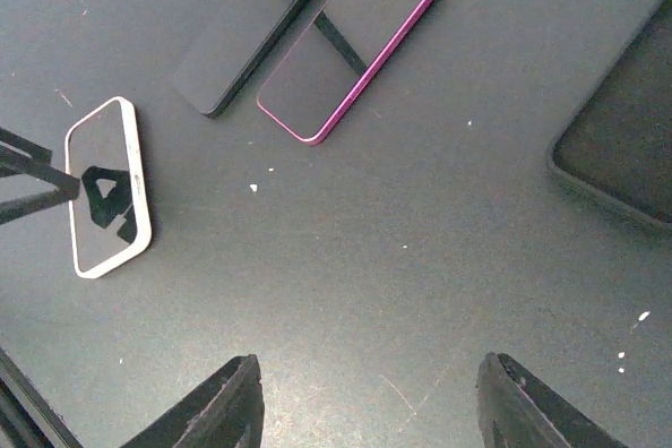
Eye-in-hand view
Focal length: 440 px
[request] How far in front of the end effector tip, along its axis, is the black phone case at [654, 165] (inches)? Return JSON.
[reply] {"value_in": 5.5}
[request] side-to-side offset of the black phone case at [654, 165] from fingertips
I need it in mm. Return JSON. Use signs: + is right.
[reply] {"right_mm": 142}
